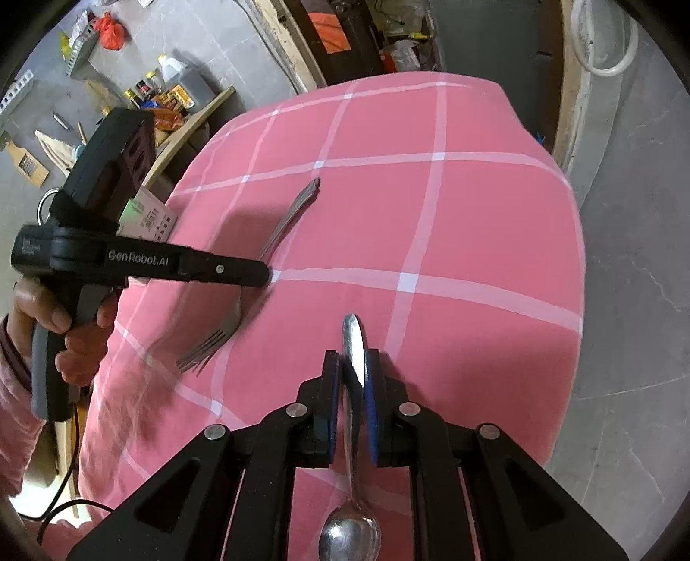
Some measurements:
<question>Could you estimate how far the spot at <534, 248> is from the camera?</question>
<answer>0.122 meters.</answer>
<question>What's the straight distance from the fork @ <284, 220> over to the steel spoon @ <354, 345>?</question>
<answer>0.128 meters.</answer>
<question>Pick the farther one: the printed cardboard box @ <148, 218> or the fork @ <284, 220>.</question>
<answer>The printed cardboard box.</answer>
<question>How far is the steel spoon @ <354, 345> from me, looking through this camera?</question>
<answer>0.131 meters.</answer>
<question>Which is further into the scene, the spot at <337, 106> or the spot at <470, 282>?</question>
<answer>The spot at <337, 106>.</answer>
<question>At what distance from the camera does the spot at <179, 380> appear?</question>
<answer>0.183 meters.</answer>
